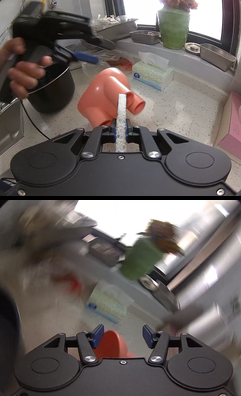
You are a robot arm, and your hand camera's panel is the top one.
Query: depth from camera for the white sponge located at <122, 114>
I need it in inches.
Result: Looks like 5.0 in.
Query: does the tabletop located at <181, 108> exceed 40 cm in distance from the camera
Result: no
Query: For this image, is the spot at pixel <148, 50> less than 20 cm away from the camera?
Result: no
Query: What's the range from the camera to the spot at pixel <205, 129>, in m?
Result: Somewhere near 0.230 m.
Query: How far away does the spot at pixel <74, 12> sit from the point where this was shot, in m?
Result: About 0.589 m.
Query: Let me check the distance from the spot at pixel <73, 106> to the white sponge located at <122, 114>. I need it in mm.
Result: I get 281 mm.
